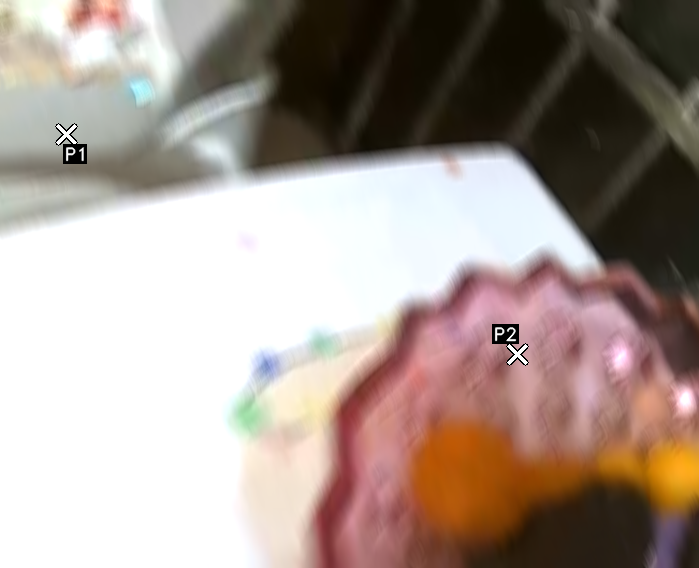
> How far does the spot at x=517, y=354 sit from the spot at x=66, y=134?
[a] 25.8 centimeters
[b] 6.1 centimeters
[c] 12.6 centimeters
a
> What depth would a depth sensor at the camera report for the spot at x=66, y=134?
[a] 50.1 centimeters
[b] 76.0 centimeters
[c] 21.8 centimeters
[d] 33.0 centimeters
d
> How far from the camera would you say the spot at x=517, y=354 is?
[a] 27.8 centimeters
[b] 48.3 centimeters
a
